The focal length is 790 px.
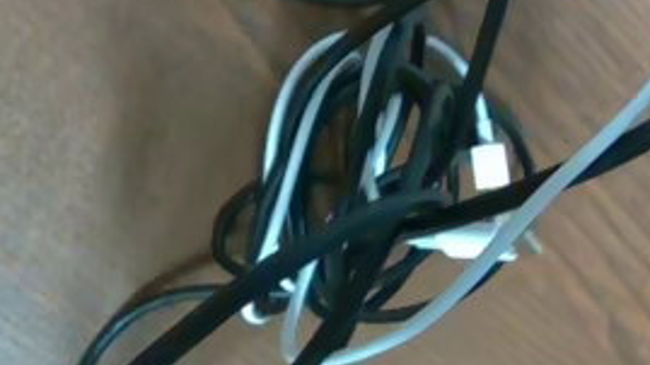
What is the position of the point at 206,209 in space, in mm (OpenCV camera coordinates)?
(-40, 9, 264)

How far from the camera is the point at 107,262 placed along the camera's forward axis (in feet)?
0.827

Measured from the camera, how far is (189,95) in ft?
0.868

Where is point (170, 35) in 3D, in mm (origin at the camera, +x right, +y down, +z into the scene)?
(-51, -48, 263)

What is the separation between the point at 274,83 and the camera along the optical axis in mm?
275

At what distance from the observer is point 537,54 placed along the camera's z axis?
31.2cm

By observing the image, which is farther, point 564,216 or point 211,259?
point 564,216

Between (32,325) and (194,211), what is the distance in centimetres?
6.2

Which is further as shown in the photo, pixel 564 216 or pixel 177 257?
pixel 564 216

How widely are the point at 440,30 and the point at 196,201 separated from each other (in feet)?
0.369

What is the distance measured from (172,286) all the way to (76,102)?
0.218 ft

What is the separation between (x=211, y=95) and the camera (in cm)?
26.7

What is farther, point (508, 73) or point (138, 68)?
point (508, 73)

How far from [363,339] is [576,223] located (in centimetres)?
10.1

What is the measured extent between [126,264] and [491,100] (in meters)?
0.149

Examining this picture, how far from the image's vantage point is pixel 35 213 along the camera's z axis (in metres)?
0.246

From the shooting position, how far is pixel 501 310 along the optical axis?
0.300m

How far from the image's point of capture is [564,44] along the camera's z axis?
31.6cm

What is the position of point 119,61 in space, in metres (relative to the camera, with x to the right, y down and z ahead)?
(-0.066, -0.039, 0.257)

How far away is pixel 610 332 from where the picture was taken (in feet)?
1.040

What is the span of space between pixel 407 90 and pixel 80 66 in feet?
0.341
